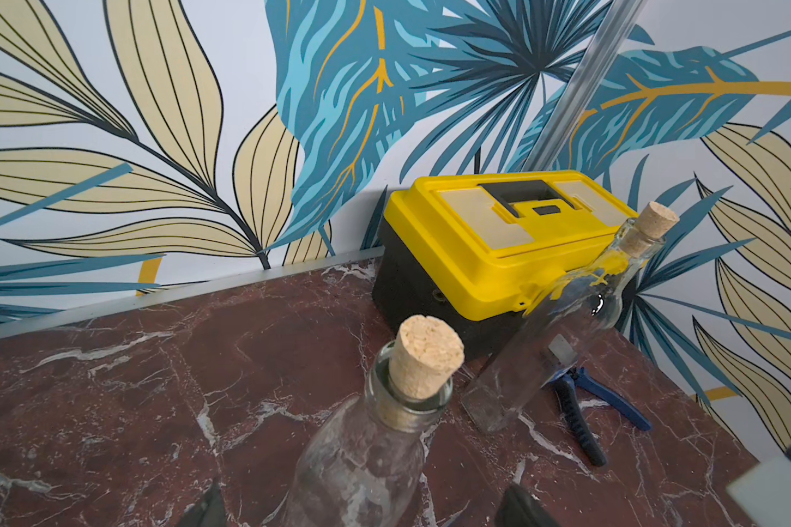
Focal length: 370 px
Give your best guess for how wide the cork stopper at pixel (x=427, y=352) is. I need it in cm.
2.1 cm
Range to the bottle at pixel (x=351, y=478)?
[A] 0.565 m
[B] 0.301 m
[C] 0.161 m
C
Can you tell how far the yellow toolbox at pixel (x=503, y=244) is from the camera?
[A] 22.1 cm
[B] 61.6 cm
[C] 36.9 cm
C
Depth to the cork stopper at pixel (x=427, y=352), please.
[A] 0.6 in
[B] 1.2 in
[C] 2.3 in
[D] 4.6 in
D
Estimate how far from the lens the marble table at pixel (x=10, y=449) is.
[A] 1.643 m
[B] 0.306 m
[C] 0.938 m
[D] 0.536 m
B
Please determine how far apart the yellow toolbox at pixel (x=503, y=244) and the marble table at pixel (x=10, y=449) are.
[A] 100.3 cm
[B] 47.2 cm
B
